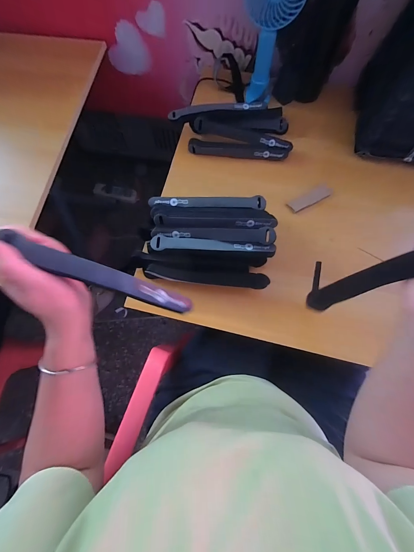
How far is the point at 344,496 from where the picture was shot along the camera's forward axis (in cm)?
19.5

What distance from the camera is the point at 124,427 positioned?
375 mm

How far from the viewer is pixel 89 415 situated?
299 millimetres

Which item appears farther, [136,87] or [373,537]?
[136,87]

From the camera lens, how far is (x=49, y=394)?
0.261 metres

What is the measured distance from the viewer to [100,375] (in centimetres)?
89.5

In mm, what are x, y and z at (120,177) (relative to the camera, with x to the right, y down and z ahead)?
(-405, -464, 1114)

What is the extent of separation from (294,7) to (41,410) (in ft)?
2.451

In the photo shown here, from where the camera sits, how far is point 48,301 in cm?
21.9

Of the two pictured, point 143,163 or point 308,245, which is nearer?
point 308,245

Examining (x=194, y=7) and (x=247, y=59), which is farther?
(x=247, y=59)

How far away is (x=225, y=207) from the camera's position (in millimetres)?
411

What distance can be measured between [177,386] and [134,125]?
42.29 inches

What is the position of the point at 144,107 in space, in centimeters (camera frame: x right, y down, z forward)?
(-19.1, -51.2, 72.1)

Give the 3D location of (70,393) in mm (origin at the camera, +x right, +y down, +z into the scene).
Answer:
(-160, 137, 277)

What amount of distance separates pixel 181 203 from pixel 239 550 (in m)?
0.413

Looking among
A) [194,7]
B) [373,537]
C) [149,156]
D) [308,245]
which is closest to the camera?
[373,537]

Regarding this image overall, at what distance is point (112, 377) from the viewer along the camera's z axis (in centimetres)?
88.0

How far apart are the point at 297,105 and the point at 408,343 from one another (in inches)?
22.23

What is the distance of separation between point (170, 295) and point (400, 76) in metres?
0.535

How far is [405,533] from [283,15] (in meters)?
0.734

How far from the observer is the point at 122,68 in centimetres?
65.0

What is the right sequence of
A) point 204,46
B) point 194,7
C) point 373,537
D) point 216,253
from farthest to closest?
1. point 204,46
2. point 194,7
3. point 216,253
4. point 373,537
